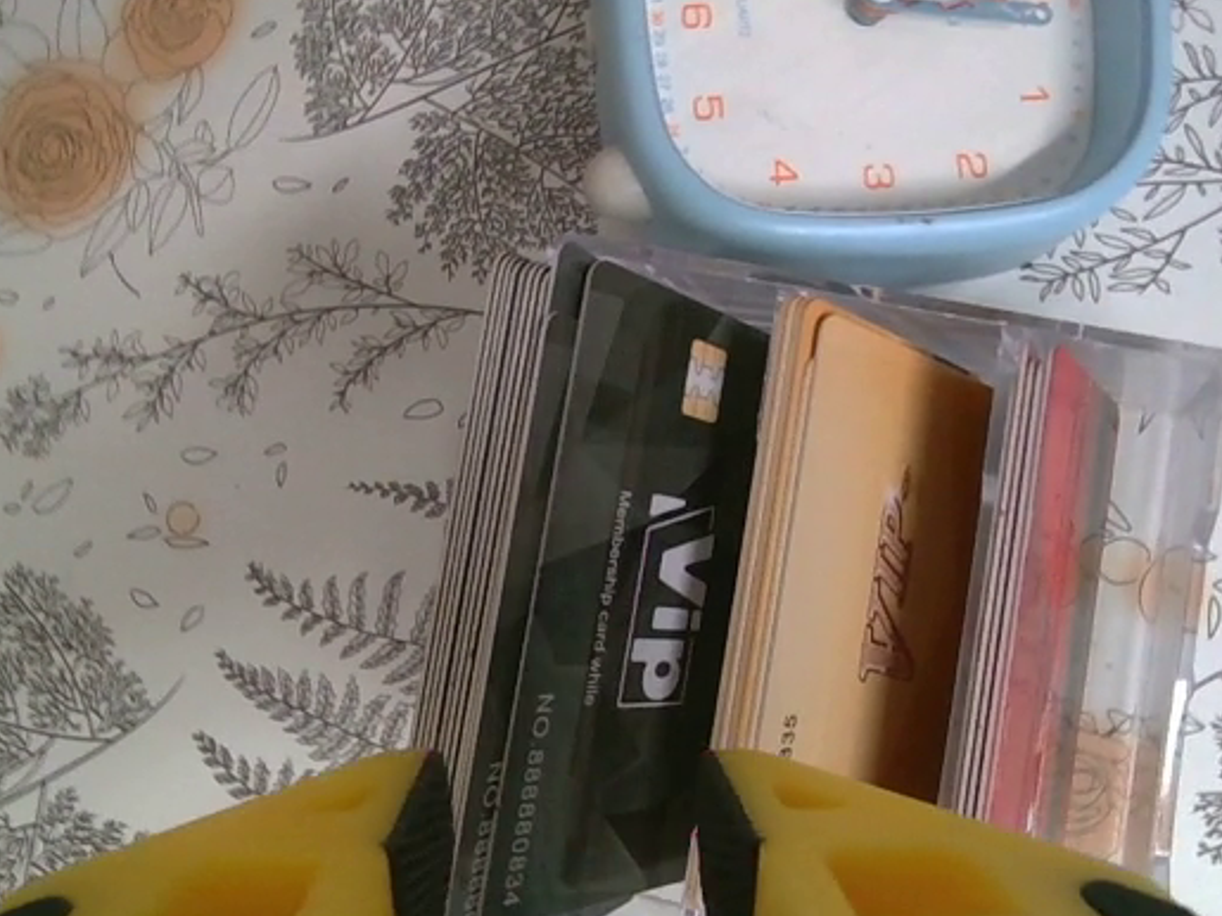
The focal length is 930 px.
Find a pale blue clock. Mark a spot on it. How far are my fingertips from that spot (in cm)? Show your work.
Where the fingertips would meet: pixel (574, 793), depth: about 9.4 cm
Pale blue clock: pixel (872, 84), depth: about 15.5 cm
Forward = object depth - fingertip depth = 15.5 - 9.4 = 6.1 cm
Right of the fingertips: about 5.2 cm
Down from the fingertips: about -9.7 cm
Total distance = sqrt(forward^2 + right^2 + down^2) = sqrt(6.1^2 + 5.2^2 + (-9.7)^2) = 12.6 cm
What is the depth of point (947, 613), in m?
0.144
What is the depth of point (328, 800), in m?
0.079
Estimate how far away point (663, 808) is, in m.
0.131
